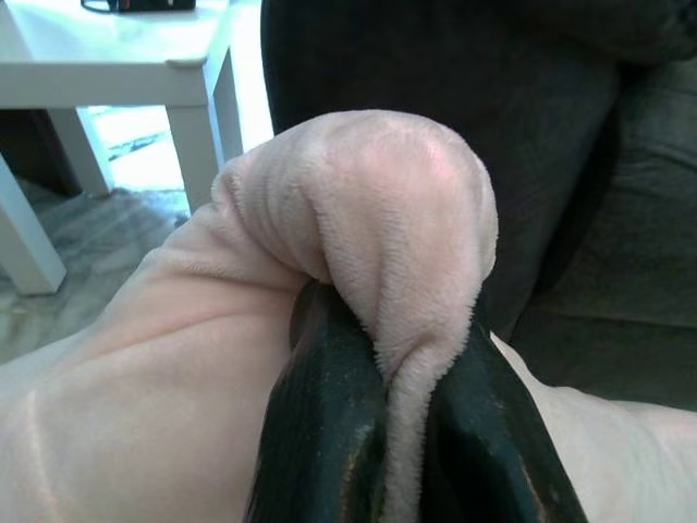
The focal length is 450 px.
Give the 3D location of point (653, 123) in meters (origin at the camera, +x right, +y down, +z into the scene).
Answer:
(0.191, -0.083, 0.272)

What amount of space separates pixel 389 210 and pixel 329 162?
0.040 ft

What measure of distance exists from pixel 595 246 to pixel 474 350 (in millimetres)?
306

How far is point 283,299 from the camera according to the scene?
11.0cm

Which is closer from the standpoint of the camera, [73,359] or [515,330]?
[73,359]

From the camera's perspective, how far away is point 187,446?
96mm

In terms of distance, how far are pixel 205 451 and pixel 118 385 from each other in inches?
1.03

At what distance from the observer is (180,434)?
97mm

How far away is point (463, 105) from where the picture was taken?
0.278 metres

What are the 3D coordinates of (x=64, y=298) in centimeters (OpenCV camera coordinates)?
(-46.1, 6.7, 71.3)

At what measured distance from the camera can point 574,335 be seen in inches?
15.98

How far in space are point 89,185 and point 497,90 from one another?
0.885m

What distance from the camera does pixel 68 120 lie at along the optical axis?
815 millimetres

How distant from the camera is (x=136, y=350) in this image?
105mm

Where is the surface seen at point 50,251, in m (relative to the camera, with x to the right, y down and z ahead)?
(-0.480, -0.009, 0.707)

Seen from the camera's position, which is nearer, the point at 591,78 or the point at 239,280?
the point at 239,280

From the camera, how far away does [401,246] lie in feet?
0.200

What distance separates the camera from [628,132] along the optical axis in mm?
278

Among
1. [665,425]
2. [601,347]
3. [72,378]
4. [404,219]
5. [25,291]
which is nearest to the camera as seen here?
[404,219]

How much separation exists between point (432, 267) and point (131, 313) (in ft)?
0.275

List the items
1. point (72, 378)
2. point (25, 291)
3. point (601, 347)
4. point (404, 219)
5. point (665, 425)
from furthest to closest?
point (25, 291) > point (601, 347) > point (665, 425) > point (72, 378) > point (404, 219)

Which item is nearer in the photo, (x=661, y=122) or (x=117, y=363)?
(x=117, y=363)
